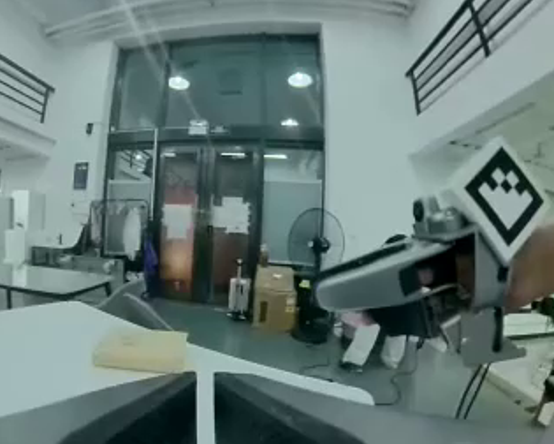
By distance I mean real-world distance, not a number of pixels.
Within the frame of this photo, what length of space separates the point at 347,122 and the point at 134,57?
3.655 metres

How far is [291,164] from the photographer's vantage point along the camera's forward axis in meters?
3.837

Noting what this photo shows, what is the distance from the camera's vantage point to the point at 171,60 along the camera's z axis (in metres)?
3.859

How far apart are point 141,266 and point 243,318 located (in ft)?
5.187

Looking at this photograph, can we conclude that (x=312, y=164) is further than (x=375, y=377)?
Yes

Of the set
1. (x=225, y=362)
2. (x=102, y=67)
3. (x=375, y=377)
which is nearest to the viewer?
(x=225, y=362)

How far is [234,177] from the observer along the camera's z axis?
12.346 ft

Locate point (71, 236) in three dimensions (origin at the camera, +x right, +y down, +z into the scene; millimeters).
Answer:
(-3026, 182, 3162)

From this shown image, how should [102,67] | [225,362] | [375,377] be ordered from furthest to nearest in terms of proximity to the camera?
[102,67] > [375,377] > [225,362]

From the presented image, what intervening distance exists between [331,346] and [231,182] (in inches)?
97.20

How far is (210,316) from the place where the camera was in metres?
3.079

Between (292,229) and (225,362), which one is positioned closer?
(225,362)

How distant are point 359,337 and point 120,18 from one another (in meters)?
5.301

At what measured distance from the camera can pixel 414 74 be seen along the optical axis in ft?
11.503

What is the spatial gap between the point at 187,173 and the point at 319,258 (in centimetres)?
217.9

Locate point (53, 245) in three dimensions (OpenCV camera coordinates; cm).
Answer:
(-319.8, 30.4, 294.5)

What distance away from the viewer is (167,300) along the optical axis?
3392mm

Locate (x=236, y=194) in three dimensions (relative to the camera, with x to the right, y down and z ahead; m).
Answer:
(-0.558, -0.391, 3.736)

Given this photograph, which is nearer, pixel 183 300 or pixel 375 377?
pixel 375 377

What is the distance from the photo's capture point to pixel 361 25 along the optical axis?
365.1 cm

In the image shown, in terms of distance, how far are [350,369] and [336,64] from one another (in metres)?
3.729

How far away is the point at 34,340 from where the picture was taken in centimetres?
48.0

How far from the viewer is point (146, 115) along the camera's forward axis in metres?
3.729
